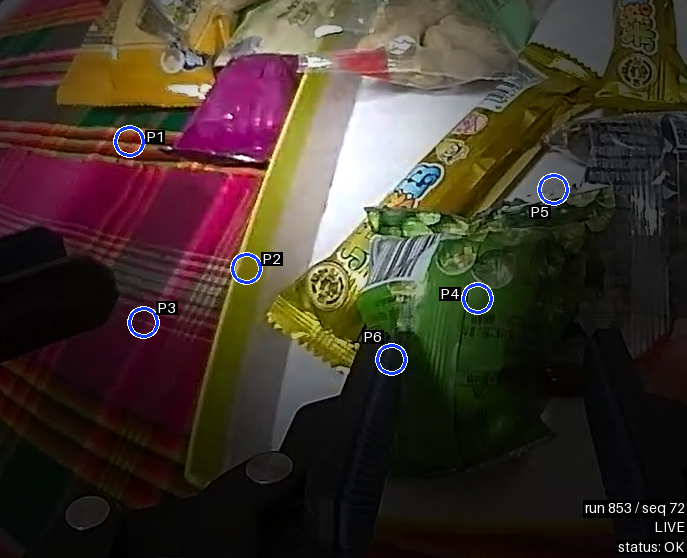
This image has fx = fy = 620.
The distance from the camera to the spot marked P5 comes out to 0.186 m.
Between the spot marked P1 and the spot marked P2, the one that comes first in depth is the spot marked P2.
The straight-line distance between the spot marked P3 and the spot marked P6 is 0.143 m.
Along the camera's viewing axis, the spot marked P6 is 0.115 m out.
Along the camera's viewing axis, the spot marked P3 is 0.230 m out.
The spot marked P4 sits 0.129 m from the camera.
